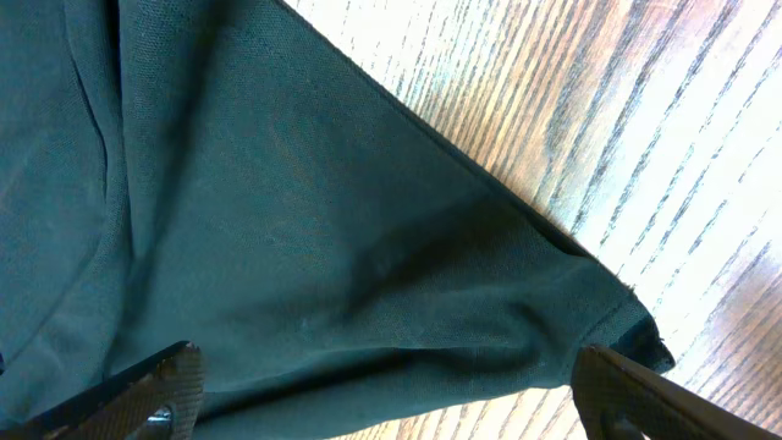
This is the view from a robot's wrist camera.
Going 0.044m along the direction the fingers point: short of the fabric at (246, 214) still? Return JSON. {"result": true}
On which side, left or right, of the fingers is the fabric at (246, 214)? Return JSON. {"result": "left"}
